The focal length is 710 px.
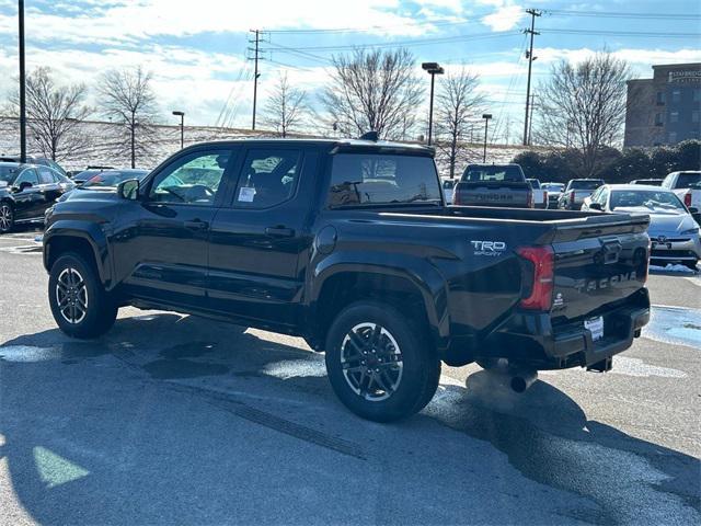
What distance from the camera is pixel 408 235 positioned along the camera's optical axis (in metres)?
4.59

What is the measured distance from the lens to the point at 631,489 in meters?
3.91

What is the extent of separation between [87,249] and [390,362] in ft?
12.0

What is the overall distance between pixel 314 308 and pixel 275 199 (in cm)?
94

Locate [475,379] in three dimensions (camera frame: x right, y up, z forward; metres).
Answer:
(1.07, -1.00, 6.02)

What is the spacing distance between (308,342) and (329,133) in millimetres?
40860

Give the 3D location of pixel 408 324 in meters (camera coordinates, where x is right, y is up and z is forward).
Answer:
(0.38, -0.41, 4.68)

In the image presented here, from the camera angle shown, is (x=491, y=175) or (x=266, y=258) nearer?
(x=266, y=258)

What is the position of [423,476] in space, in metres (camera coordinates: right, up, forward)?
(0.41, -1.21, 4.02)

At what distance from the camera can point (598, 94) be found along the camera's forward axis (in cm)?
4431

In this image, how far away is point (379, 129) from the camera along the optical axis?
1662 inches

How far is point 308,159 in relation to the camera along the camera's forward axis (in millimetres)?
5379

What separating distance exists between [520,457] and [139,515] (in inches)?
88.4

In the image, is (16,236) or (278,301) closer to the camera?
(278,301)

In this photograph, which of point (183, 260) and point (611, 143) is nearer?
point (183, 260)

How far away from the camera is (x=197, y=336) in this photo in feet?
23.8

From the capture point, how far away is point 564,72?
44.8 metres

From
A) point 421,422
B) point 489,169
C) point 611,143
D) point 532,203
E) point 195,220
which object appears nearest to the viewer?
point 421,422

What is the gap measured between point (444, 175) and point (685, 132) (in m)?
28.3

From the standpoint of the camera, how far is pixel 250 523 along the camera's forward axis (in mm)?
3412

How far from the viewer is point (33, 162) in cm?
2181

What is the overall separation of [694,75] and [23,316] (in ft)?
233

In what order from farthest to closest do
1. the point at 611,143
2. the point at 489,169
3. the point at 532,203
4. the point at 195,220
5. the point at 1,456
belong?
the point at 611,143
the point at 489,169
the point at 532,203
the point at 195,220
the point at 1,456
